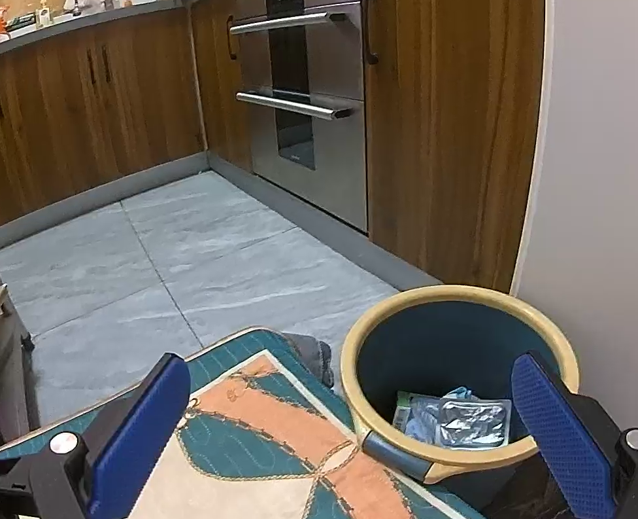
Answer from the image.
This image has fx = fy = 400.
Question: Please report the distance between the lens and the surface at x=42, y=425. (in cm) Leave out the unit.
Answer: 61.7

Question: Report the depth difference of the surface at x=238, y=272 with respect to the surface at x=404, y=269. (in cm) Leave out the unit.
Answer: 17.6

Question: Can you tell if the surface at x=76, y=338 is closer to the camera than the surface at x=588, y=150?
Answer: no

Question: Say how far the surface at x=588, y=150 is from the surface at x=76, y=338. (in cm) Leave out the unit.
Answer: 105.2

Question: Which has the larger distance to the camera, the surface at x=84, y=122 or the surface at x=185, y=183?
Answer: surface at x=185, y=183

